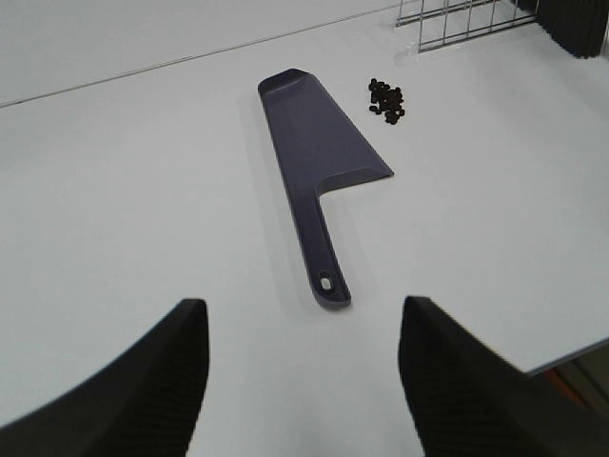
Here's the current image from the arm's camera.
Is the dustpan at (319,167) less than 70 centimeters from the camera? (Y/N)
Y
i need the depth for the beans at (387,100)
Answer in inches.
23.2 inches
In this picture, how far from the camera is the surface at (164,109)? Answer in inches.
24.6 inches
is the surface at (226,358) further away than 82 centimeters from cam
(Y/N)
N
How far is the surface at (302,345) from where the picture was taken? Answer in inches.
15.3 inches
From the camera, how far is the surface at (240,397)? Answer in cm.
36.5 centimeters
